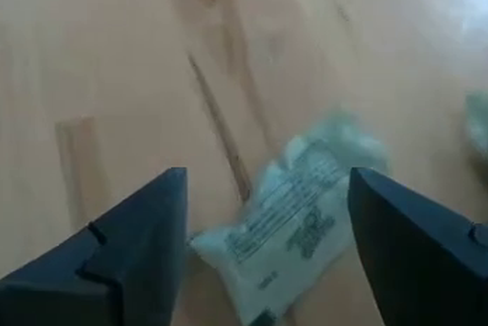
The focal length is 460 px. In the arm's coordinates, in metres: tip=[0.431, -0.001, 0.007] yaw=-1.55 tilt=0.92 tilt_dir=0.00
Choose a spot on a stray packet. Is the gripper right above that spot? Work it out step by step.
Stray packet: pixel (271, 252)
Going straight down, the gripper lands at: (277, 202)
Offset right in the image ≈ -0.001 m
Offset up in the image ≈ -0.012 m
Image right, in the arm's axes = (cos(yaw), sin(yaw)) = (cos(-1.55), sin(-1.55)) = (0.021, -1.000)
Image up, in the arm's axes = (-sin(yaw), cos(yaw)) = (1.000, 0.021)
Move = offset right * image right + offset up * image up = -0.001 * (0.021, -1.000) + (-0.012) * (1.000, 0.021) = (-0.012, 0.001) m
Target = tip + move = (0.431, -0.001) + (-0.012, 0.001) = (0.419, 0.000) m
Distance to move = sqrt((-0.012)^2 + 0.001^2) = 0.012 m
Lined up (within 0.02 m)? 0.012 < 0.02, so yes
